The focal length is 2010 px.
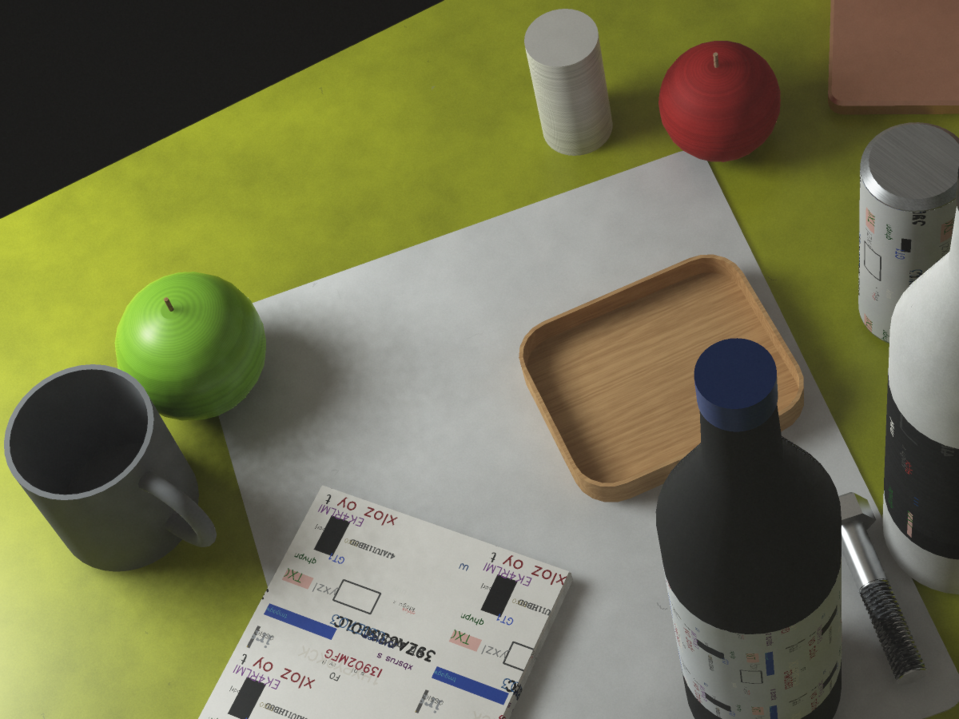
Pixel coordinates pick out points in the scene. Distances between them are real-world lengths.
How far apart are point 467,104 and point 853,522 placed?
365mm

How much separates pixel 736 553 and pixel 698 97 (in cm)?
37.9

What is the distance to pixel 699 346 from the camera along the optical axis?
3.561ft

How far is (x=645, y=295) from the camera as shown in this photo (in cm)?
110.6

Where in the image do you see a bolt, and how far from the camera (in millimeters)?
[877, 590], 979 millimeters

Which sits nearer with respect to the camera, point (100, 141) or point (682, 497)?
point (682, 497)

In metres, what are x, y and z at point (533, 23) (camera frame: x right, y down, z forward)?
(0.030, -0.188, 1.120)

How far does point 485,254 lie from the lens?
114.2cm

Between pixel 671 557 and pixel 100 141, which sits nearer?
pixel 671 557

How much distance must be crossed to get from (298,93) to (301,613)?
1.158 feet

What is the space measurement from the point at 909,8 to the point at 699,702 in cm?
45.7

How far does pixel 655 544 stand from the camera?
1.03m

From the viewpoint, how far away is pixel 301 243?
1168mm

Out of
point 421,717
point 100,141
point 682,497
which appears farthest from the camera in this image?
point 100,141

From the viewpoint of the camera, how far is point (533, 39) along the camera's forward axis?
111.4cm

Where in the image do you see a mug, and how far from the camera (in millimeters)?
(91,449), 1103 millimeters

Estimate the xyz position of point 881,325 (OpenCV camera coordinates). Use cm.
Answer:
(21.2, -1.8, 105.8)

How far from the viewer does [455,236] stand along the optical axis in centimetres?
115.2

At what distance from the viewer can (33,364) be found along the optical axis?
1.15 meters
